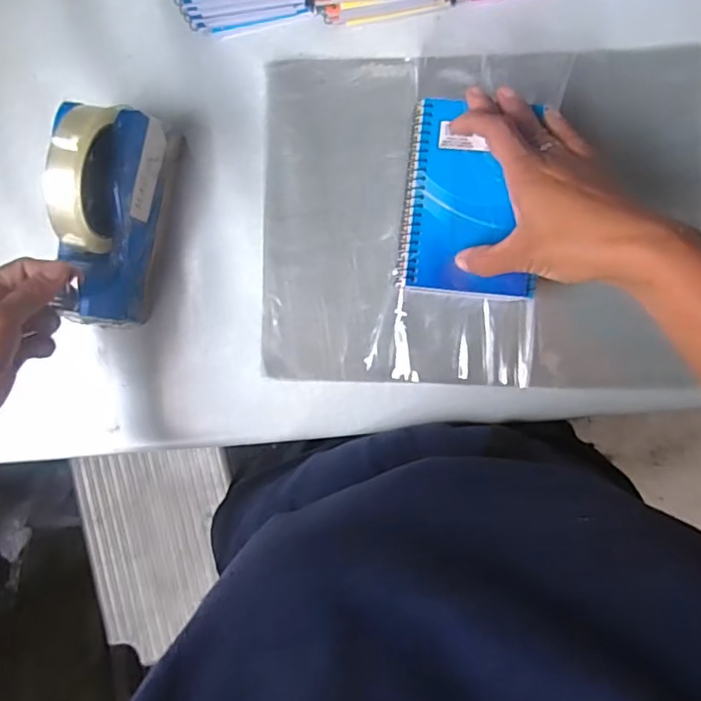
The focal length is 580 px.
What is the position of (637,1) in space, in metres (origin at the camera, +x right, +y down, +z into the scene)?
(0.218, -0.270, 0.437)

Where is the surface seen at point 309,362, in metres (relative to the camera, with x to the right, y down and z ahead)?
(-0.034, 0.006, 0.458)

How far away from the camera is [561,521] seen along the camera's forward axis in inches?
10.46

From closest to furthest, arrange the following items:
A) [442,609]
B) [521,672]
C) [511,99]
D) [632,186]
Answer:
1. [521,672]
2. [442,609]
3. [511,99]
4. [632,186]

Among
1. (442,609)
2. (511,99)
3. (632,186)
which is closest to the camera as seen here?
(442,609)

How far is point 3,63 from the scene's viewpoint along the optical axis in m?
0.444

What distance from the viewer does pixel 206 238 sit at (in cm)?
45.3

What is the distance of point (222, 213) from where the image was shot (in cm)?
44.9

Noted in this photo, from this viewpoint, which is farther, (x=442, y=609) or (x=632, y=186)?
(x=632, y=186)

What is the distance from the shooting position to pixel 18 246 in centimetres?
46.7

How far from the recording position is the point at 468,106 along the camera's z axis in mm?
381

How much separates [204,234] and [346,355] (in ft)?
0.496

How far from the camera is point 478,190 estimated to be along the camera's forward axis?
390mm

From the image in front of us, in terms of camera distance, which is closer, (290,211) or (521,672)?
(521,672)

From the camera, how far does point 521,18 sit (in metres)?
0.434

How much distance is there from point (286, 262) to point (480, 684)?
1.060 ft

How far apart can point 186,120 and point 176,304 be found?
0.493 ft

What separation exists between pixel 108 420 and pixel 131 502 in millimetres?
462

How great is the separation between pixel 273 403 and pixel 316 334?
0.065 meters

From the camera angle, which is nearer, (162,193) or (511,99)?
(511,99)

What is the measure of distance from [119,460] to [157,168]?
1.918 ft

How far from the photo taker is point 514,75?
43.9cm

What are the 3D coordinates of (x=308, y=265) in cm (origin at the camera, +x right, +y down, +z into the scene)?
(-3.5, -7.1, 45.2)
